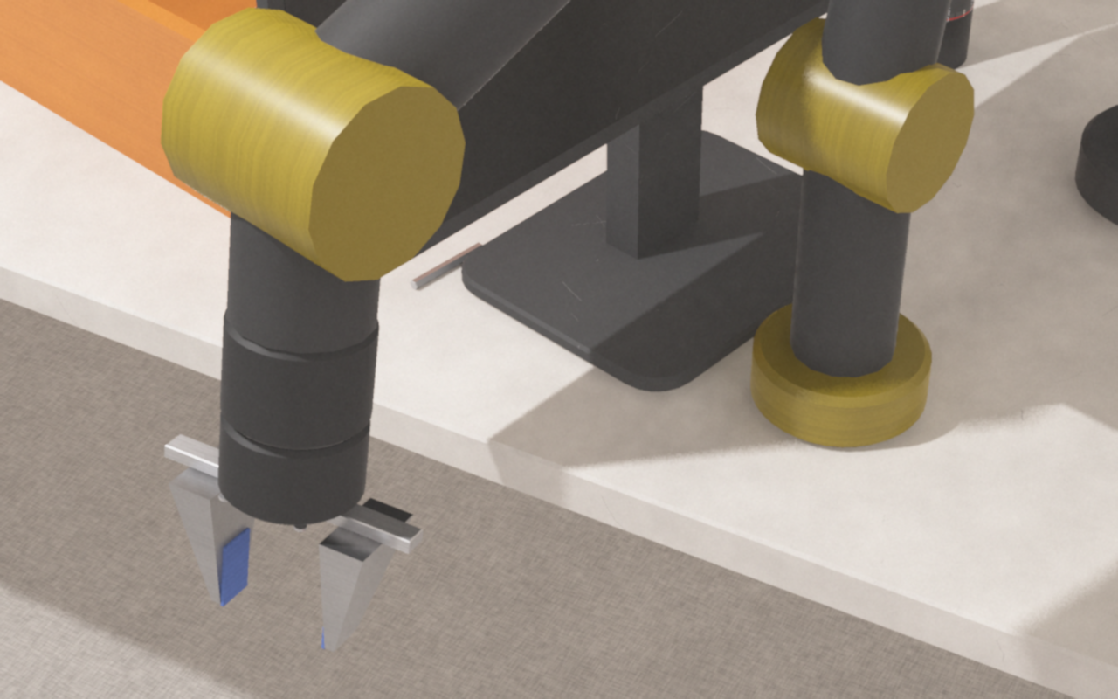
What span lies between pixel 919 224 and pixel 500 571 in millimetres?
781

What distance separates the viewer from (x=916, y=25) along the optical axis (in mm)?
954

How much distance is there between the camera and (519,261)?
119.9 centimetres

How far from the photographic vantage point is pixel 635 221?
1.184 meters

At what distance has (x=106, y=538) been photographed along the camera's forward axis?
6.415ft

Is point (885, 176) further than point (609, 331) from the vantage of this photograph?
No

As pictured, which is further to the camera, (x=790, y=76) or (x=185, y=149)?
(x=790, y=76)

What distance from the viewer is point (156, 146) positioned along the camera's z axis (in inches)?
50.25

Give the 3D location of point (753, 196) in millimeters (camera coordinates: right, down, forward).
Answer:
(119, -94, 1250)

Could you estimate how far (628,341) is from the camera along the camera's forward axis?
1140mm

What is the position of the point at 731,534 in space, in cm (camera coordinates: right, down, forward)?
(8.8, 9.4, 103.6)

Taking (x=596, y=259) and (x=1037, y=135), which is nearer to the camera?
(x=596, y=259)

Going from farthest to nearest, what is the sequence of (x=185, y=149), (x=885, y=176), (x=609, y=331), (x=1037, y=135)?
(x=1037, y=135) → (x=609, y=331) → (x=885, y=176) → (x=185, y=149)

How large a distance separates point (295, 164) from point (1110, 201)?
0.695 metres

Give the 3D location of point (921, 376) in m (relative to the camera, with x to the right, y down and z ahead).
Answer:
(0.191, 0.014, 1.077)

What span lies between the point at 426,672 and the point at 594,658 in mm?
150

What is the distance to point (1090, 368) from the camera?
1.132m

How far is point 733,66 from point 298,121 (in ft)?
1.743

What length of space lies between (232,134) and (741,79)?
2.392ft

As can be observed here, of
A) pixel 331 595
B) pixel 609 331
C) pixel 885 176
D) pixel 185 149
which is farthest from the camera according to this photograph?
pixel 609 331

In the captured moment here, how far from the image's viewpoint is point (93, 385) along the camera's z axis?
84.07 inches

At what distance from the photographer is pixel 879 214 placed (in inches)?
39.74

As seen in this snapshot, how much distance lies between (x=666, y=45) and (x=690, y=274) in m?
0.145
